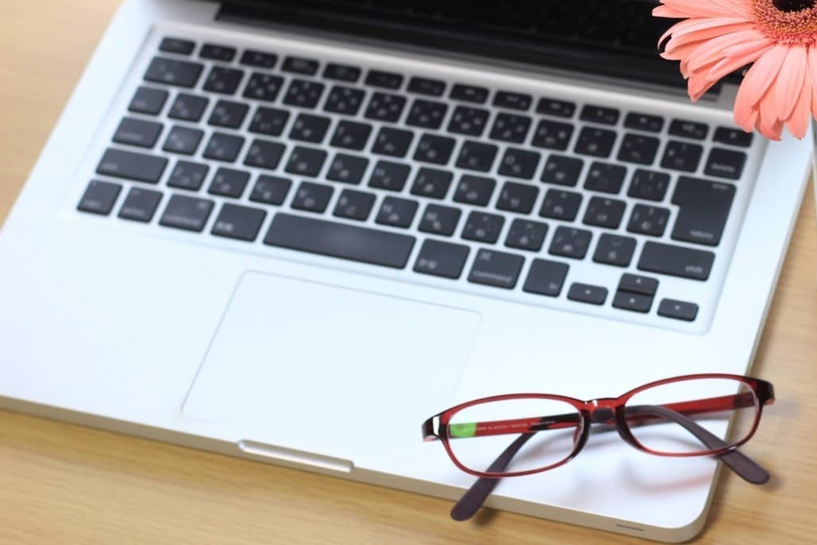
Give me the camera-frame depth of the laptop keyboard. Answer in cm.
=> 88.5
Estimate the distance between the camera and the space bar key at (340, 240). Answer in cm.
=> 87.1
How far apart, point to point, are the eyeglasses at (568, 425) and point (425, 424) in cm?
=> 5.6
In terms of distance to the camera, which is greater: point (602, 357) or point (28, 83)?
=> point (28, 83)
